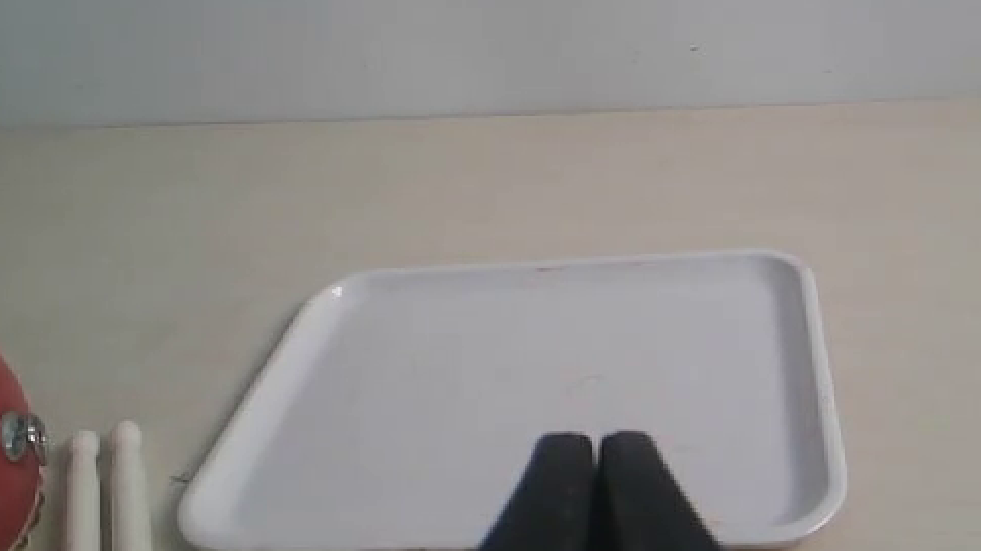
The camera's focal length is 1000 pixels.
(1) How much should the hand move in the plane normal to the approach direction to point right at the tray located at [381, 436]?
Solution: 9 cm to the left and 16 cm down
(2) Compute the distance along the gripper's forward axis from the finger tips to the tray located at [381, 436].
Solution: 28 cm
